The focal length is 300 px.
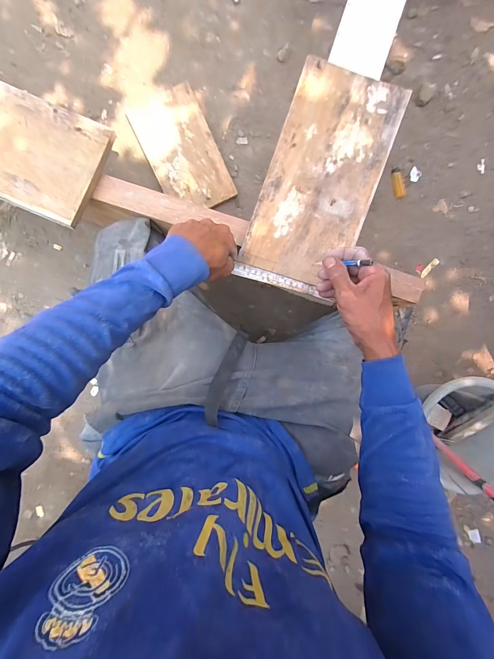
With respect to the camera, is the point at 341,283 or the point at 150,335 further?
the point at 150,335

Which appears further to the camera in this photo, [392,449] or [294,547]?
[392,449]

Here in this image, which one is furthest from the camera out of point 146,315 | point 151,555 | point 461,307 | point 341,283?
point 461,307

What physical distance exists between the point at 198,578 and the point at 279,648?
65 millimetres

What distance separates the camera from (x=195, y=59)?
29.26 inches

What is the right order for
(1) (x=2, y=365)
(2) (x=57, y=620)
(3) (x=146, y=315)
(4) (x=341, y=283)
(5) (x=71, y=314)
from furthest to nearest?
(4) (x=341, y=283)
(3) (x=146, y=315)
(5) (x=71, y=314)
(1) (x=2, y=365)
(2) (x=57, y=620)

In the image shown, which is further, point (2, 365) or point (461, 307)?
point (461, 307)

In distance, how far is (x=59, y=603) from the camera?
172mm

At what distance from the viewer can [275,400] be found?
49.6cm

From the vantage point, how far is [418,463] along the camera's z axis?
347mm

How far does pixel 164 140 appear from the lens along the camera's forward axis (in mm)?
730

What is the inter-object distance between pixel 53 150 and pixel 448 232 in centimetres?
88.6

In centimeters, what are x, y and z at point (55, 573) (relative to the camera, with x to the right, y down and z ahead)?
(-12.4, 15.8, 19.4)

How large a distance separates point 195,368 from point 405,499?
349mm

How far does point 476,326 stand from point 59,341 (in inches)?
37.32

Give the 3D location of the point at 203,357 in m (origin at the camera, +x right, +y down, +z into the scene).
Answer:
(-0.078, 0.049, 0.531)

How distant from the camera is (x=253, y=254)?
1.603ft

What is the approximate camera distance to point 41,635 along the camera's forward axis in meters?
0.157

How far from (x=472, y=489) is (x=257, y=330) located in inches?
23.48

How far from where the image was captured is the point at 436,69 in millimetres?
738

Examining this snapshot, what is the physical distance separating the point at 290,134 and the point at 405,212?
1.534 ft

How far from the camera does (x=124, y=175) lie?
2.467 ft

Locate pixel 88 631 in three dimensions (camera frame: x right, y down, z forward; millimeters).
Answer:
(-85, 162, 160)
